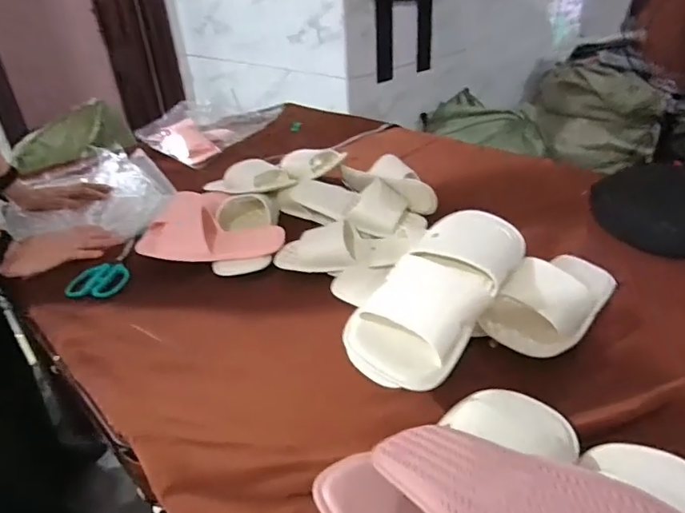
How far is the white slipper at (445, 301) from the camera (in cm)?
55.4
